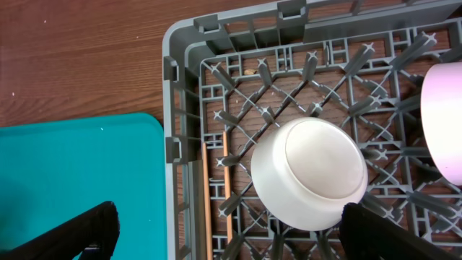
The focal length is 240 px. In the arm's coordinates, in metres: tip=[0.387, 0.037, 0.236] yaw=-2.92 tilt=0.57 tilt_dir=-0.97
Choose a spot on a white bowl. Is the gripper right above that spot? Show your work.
White bowl: pixel (308, 167)
Spot straight below the gripper: (261, 178)
Gap right in the image ≈ 0.044 m
Gap up in the image ≈ 0.012 m
Image right, in the arm's axes = (cos(yaw), sin(yaw)) = (cos(-2.92), sin(-2.92)) = (-0.976, -0.220)
Image up, in the arm's axes = (-sin(yaw), cos(yaw)) = (0.220, -0.976)
Move = gap right · image right + gap up · image up = 0.044 · (-0.976, -0.220) + 0.012 · (0.220, -0.976) = (-0.040, -0.021) m
Goal = tip + move = (0.387, 0.037) + (-0.040, -0.021) = (0.347, 0.016) m
Distance to move = √((-0.040)² + (-0.021)²) = 0.045 m
Lined up (within 0.02 m)? 0.045 ≥ 0.02, so no
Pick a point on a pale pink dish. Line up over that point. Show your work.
Pale pink dish: pixel (442, 87)
Spot straight below the gripper: (261, 178)
Gap right in the image ≈ 0.152 m
Gap up in the image ≈ 0.080 m
Image right, in the arm's axes = (cos(yaw), sin(yaw)) = (cos(-2.92), sin(-2.92)) = (-0.976, -0.220)
Image up, in the arm's axes = (-sin(yaw), cos(yaw)) = (0.220, -0.976)
Move = gap right · image right + gap up · image up = 0.152 · (-0.976, -0.220) + 0.080 · (0.220, -0.976) = (-0.131, -0.112) m
Goal = tip + move = (0.387, 0.037) + (-0.131, -0.112) = (0.256, -0.075) m
Distance to move = √((-0.131)² + (-0.112)²) = 0.172 m
Lined up before moving (within 0.02 m)? 0.172 ≥ 0.02, so no
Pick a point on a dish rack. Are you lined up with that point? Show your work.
Dish rack: pixel (296, 40)
Spot straight below the gripper: (261, 178)
Gap right in the image ≈ 0.040 m
Gap up in the image ≈ 0.176 m
Image right, in the arm's axes = (cos(yaw), sin(yaw)) = (cos(-2.92), sin(-2.92)) = (-0.976, -0.220)
Image up, in the arm's axes = (-sin(yaw), cos(yaw)) = (0.220, -0.976)
Move = gap right · image right + gap up · image up = 0.040 · (-0.976, -0.220) + 0.176 · (0.220, -0.976) = (0.000, -0.181) m
Goal = tip + move = (0.387, 0.037) + (0.000, -0.181) = (0.387, -0.144) m
Distance to move = √(0.000² + (-0.181)²) = 0.181 m
Lined up (within 0.02 m)? 0.181 ≥ 0.02, so no
